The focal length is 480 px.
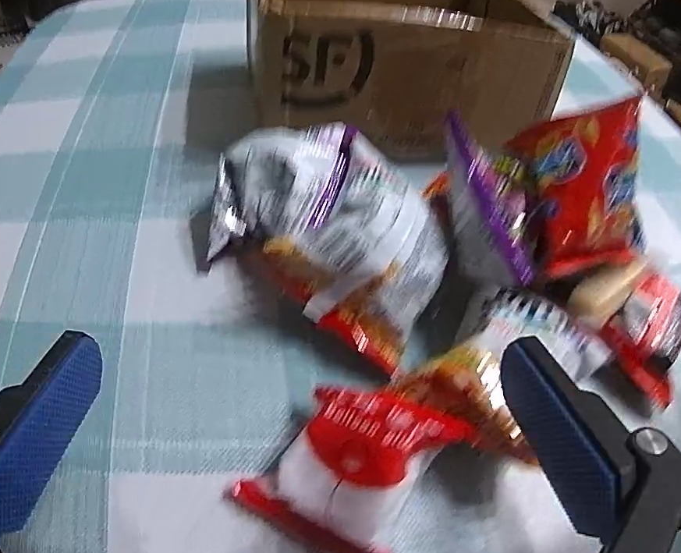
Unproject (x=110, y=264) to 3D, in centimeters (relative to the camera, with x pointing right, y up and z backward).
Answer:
(-12.4, 0.4, -23.9)

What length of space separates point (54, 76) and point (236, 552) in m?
0.416

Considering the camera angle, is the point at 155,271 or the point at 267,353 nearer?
the point at 267,353

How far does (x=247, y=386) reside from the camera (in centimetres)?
20.8

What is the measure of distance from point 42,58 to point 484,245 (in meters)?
0.450

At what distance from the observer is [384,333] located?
0.213m

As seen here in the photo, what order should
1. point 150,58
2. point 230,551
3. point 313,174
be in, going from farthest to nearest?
point 150,58 > point 313,174 > point 230,551

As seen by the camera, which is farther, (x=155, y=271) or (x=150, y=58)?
(x=150, y=58)

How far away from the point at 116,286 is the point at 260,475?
0.122 meters

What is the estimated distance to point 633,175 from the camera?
19.0 cm

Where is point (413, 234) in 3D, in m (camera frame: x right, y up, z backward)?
(0.032, 0.018, -0.209)

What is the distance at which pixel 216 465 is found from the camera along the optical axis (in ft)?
0.600

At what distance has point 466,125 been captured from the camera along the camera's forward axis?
0.292m

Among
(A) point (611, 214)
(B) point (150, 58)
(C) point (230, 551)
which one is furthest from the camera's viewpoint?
(B) point (150, 58)

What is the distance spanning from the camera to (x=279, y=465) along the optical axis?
17.4 cm

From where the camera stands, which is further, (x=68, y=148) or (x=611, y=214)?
(x=68, y=148)

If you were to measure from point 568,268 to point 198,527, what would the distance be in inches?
7.21

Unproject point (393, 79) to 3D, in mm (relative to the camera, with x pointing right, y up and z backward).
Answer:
(32, 112, -258)

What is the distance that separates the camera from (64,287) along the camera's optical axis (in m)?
0.225

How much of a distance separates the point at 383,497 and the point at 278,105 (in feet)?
0.696

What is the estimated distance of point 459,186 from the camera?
215 mm

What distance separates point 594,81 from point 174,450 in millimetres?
519

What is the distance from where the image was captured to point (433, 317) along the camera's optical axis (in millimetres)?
240
